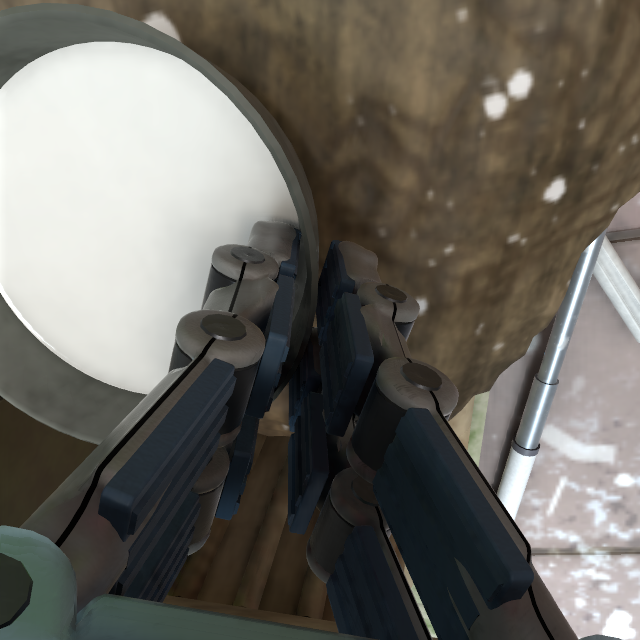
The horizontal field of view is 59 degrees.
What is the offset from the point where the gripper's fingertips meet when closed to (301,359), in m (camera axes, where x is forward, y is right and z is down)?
(0.008, 0.002, 0.006)

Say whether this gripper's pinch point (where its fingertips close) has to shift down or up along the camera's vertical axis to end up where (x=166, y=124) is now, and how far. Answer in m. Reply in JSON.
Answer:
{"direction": "up", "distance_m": 0.059}

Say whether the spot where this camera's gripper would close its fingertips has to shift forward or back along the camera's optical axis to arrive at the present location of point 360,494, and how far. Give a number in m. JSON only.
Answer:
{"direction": "back", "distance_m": 0.039}

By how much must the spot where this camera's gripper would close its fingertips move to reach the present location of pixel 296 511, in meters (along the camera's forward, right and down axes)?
(-0.029, 0.002, 0.036)

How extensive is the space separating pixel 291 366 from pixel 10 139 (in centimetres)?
10.8

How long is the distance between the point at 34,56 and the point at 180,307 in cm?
8.0

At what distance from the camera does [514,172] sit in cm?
21.7

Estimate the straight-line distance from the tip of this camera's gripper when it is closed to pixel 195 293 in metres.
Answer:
0.044

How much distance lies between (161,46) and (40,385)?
0.116 m

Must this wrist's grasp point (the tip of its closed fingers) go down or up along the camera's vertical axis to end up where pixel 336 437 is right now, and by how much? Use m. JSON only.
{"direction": "down", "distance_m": 0.021}

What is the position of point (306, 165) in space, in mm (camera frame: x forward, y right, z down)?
(221, -5, -61)

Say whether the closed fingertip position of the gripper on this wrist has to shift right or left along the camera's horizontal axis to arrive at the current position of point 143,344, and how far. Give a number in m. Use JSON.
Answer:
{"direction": "left", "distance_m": 0.052}

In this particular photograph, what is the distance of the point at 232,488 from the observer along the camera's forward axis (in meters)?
0.115

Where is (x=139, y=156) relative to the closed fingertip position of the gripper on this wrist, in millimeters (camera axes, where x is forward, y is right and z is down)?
(13, -45, -52)

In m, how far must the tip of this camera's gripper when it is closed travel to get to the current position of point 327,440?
0.033

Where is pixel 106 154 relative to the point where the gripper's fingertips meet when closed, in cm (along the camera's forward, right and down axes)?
(1.5, -5.5, -5.3)

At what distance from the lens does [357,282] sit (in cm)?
13.3

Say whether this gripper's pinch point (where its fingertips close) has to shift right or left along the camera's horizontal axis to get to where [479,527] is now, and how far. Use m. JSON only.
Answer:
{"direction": "right", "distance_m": 0.028}

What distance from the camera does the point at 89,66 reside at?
0.504 feet

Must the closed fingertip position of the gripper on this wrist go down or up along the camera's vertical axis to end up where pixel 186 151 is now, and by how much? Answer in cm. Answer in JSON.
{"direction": "up", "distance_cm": 5.2}
